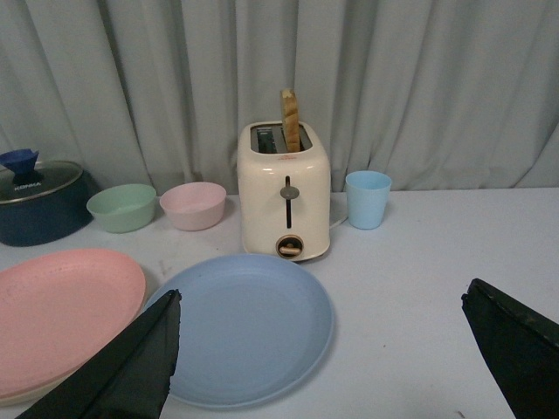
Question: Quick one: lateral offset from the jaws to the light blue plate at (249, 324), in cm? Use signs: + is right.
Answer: -4.7

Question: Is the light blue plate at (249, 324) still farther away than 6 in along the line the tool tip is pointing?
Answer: yep

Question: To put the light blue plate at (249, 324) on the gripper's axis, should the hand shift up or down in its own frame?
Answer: down

